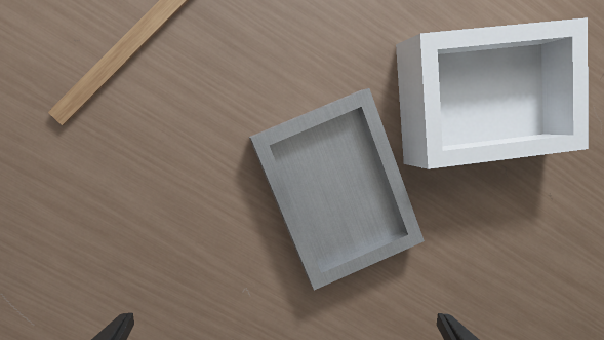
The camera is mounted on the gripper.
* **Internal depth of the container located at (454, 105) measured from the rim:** 2.3 cm
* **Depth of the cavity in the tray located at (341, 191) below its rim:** 0.9 cm
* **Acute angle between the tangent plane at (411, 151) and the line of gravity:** 0 deg
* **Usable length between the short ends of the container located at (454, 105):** 7.1 cm
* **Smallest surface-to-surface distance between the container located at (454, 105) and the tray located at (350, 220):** 0.9 cm
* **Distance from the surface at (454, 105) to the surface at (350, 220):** 8.4 cm
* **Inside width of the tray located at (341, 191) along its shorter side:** 5.1 cm
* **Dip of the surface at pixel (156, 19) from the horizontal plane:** 1 deg
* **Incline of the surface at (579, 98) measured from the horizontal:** 0 deg
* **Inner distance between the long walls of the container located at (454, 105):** 4.9 cm
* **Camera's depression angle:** 78 deg
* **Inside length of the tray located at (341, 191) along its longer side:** 7.3 cm
